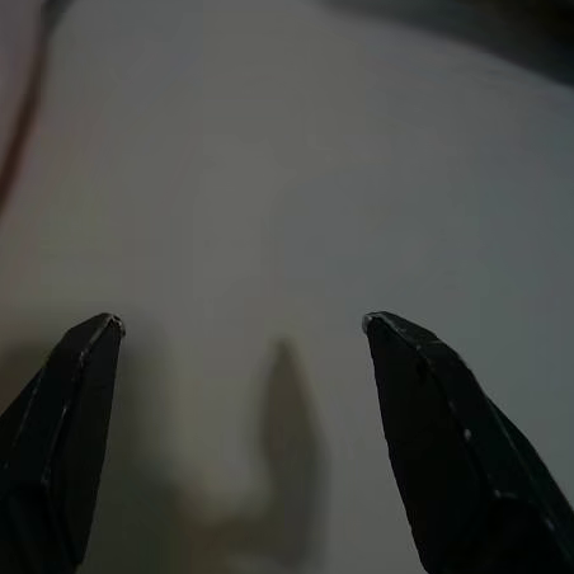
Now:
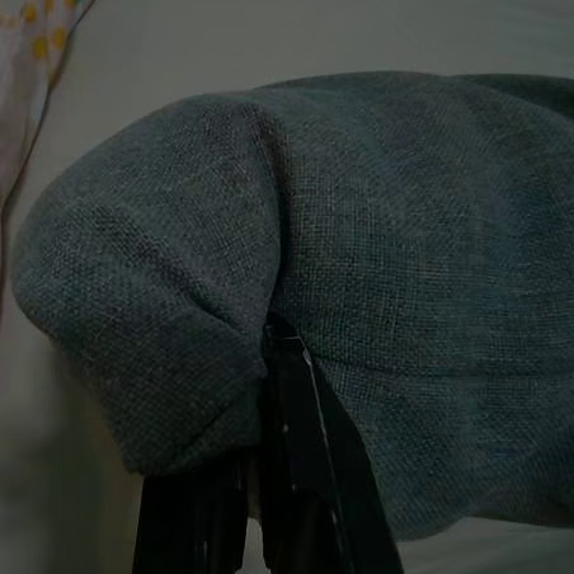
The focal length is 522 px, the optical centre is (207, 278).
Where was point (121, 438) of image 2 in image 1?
on the gripper
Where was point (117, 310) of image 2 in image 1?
moved
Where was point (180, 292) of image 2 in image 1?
moved
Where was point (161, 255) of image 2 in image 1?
moved
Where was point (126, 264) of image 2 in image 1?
moved
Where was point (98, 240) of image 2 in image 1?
moved
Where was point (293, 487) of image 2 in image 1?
on the gripper
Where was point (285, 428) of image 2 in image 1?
on the gripper
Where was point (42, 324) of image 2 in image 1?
on the gripper
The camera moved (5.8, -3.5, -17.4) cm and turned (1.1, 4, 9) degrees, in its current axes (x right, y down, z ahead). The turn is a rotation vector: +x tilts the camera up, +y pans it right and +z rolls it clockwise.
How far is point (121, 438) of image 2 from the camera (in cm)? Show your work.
In image 1: it moves with the camera, so can't triangulate
Depth by eye ~ 7.0 cm
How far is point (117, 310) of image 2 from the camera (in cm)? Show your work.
In image 1: it moved, so can't triangulate
Depth by eye ~ 7.0 cm
